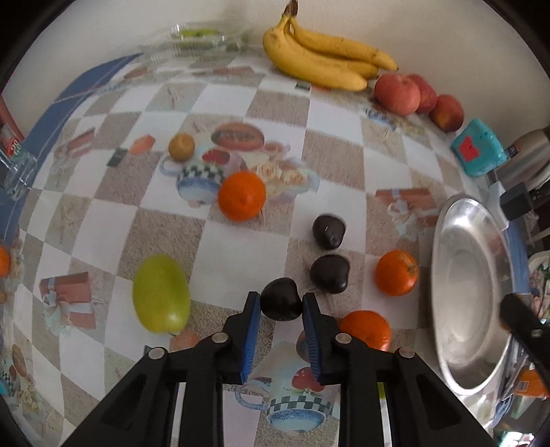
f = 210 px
what depth is the spot at pixel (x=119, y=360) at
Measure in inches. Round it.

around 4 inches

camera to the spot at pixel (x=266, y=324) distance pls
Measure in inches. Round it.

around 6 inches

i need the depth for the spot at pixel (x=353, y=204)
Measure in inches. Round it.

around 7 inches

Along the viewing direction, how far away is the spot at pixel (x=417, y=349) in inches? Round it.

around 6 inches

How far is the spot at pixel (x=157, y=281) to the spot at pixel (x=119, y=360) in inches? Round it.

around 3 inches

Which of the spot at pixel (x=446, y=274) and the spot at pixel (x=157, y=281) is at the greater distance from the camera?

the spot at pixel (x=446, y=274)

